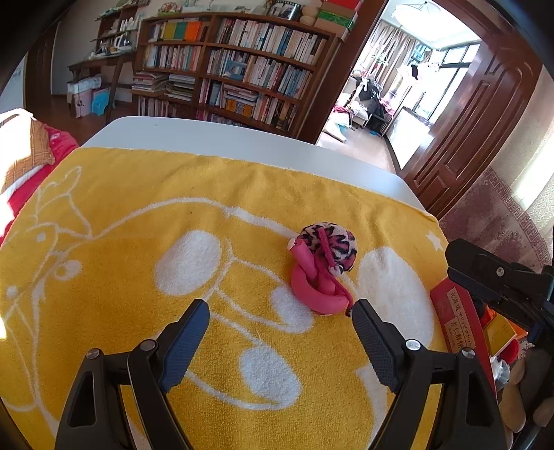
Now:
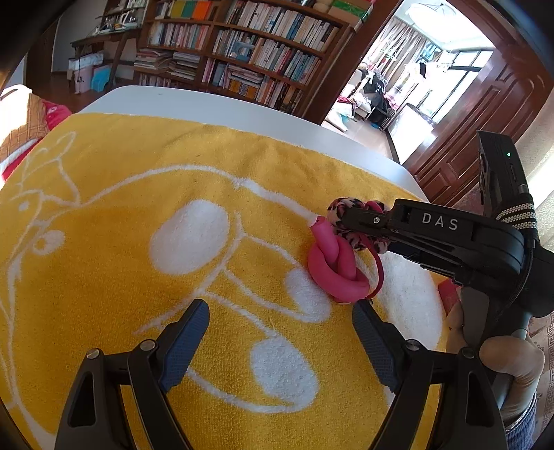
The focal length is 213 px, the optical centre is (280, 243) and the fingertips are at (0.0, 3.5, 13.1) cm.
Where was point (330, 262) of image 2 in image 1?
[310, 279]
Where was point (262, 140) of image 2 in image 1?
[252, 167]
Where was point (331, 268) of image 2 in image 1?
[311, 285]
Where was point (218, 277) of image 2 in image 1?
[212, 297]
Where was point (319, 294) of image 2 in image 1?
[302, 307]
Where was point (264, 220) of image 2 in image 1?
[252, 244]
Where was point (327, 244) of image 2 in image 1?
[306, 264]
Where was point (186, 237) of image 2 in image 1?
[184, 263]
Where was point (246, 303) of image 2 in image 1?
[235, 317]
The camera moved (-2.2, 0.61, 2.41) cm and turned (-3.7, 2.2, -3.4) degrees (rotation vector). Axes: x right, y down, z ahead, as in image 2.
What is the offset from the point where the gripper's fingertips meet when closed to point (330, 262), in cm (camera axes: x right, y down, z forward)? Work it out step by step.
Same point in image 1: (310, 279)
Lens distortion: small
With the camera's turn undone = (310, 279) rotated by (3.7, -2.2, 3.4) degrees = (300, 266)
Shift in x = 300 - 330 = -30 px
Pixels from centre = 300 - 280 = 20 px
Depth = (focal length * move right - pixels from centre * move ahead) / shift = (213 * (-2.2) - 20 * 2.41) / (-30) = (-468.6 - 48.2) / (-30) = -516.8 / (-30) = 17.2 cm
Right of the camera = (x - centre x) * depth / focal length = (330 - 280) * 17.2 / 213 = 4.0 cm
Down from the camera = (y - centre y) * depth / focal length = (262 - 243) * 17.2 / 213 = 1.5 cm
From the fingertips = (right, down, depth) - fingertips = (4.0, 1.5, 17.2) - (0.0, 3.5, 13.1) = (4.0, -2.0, 4.1) cm
Between the fingers? no
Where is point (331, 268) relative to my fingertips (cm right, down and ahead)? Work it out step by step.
Same point in image 1: (311, 285)
Lens distortion: small
With the camera's turn undone = (311, 285) rotated by (3.7, -2.2, 3.4) degrees = (300, 272)
Shift in x = 300 - 331 = -31 px
Pixels from centre = 300 - 280 = 20 px
Depth = (focal length * move right - pixels from centre * move ahead) / shift = (213 * (-2.2) - 20 * 2.41) / (-31) = (-468.6 - 48.2) / (-31) = -516.8 / (-31) = 16.7 cm
Right of the camera = (x - centre x) * depth / focal length = (331 - 280) * 16.7 / 213 = 4.0 cm
Down from the camera = (y - centre y) * depth / focal length = (268 - 243) * 16.7 / 213 = 2.0 cm
From the fingertips = (right, down, depth) - fingertips = (4.0, 2.0, 16.7) - (0.0, 3.5, 13.1) = (4.0, -1.5, 3.6) cm
Between the fingers? no
